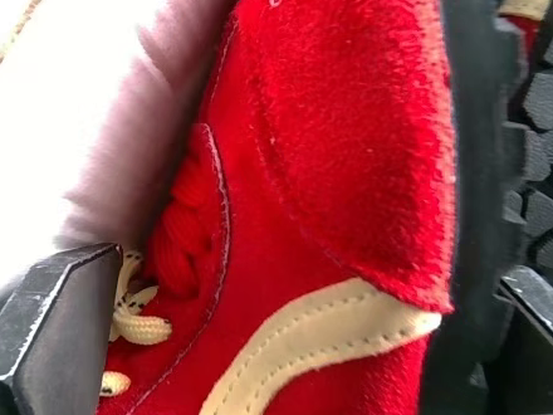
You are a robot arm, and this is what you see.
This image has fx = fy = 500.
What's the depth to the point at (334, 356) (cm)?
I'd estimate 7.0 cm.
Can you tell how far the point at (64, 128) is from the camera (cm)?
Roughly 8.4 cm from the viewpoint.
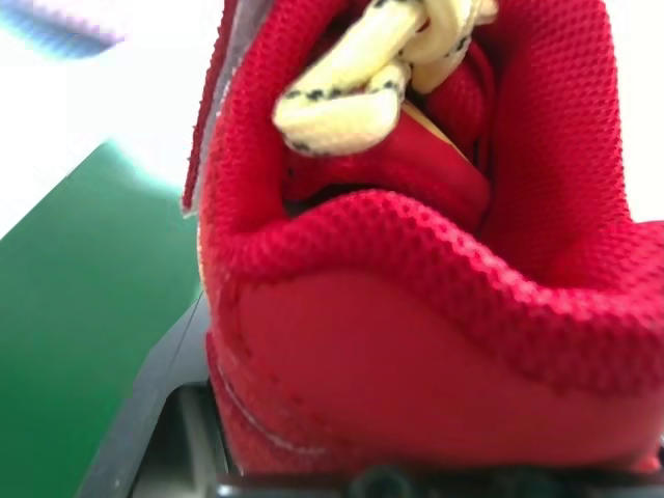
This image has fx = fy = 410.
What's the depth to the point at (470, 123) (cm)?
I'd estimate 6.3 cm.
Can you tell how far the point at (138, 143) is from the camera (cm)?
Roughly 20.6 cm from the viewpoint.
